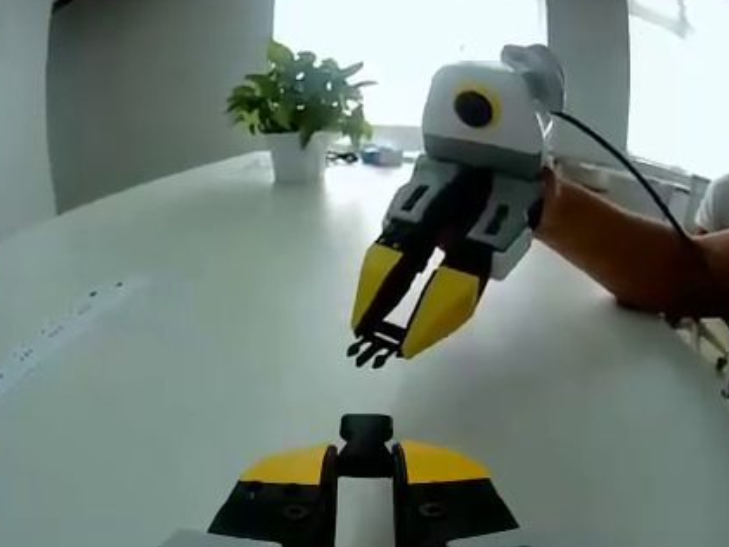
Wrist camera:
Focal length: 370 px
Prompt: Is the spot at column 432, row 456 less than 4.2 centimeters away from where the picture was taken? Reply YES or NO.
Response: NO.

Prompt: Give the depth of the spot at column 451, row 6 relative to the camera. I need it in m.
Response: Approx. 1.809 meters.

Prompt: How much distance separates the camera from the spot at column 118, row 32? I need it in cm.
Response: Approx. 191.7 centimeters.

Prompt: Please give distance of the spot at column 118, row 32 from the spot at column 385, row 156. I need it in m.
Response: Approx. 2.596 meters.

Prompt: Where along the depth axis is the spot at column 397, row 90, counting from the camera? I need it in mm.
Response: Approx. 2099 millimeters.

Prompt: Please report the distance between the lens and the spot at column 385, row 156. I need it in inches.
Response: Approx. 47.3 inches.

